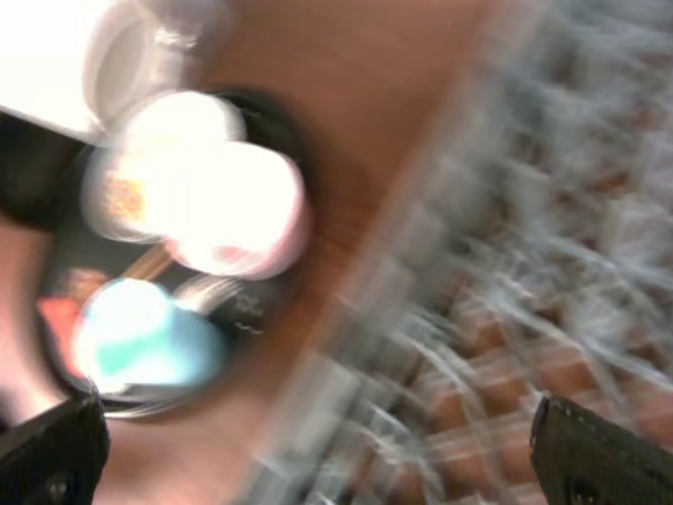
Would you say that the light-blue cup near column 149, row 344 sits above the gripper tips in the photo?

yes

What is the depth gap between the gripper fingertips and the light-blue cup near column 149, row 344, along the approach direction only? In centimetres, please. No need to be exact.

approximately 19 centimetres

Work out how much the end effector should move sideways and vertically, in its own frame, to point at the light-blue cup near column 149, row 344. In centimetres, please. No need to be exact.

left 12 centimetres and down 12 centimetres

